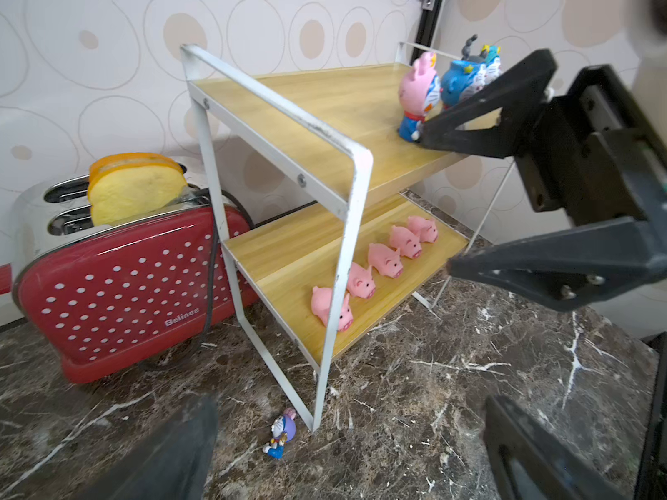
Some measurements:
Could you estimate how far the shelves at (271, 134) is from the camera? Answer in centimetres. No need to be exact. I'd estimate 19 cm.
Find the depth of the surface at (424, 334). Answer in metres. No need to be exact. 0.48 m from the camera.
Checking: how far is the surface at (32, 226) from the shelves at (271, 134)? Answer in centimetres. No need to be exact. Close to 31 cm.
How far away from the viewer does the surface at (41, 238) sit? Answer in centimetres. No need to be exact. 30 cm, roughly.
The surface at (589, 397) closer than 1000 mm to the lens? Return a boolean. true
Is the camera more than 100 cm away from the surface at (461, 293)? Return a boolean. false
